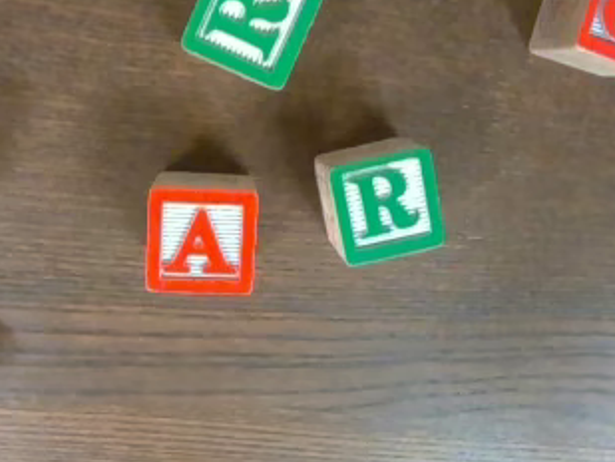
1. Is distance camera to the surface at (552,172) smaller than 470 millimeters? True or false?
True
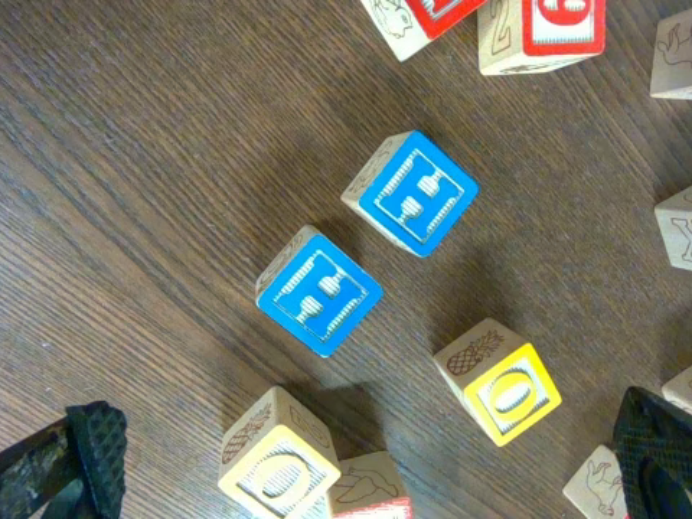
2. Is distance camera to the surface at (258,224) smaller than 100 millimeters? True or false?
False
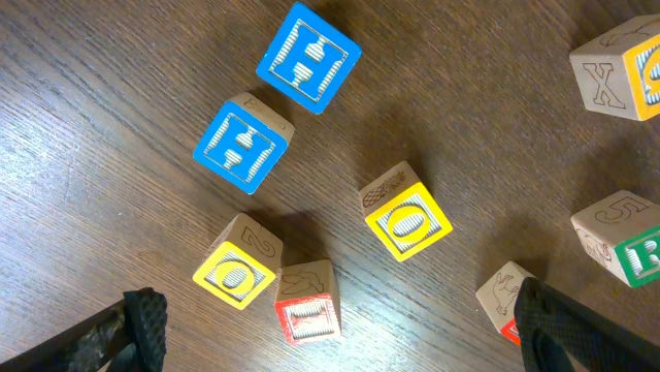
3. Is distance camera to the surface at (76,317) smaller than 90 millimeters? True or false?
False
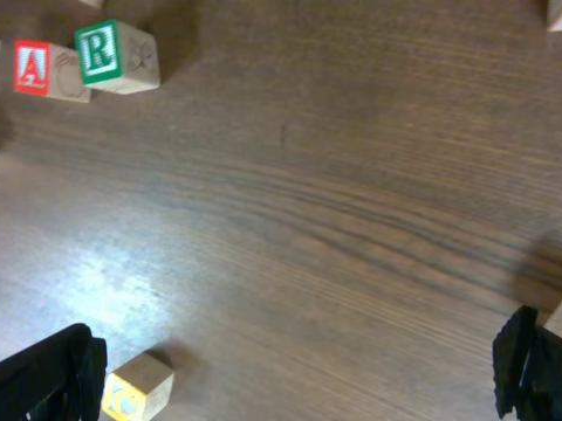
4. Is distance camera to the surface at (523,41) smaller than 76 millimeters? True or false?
False
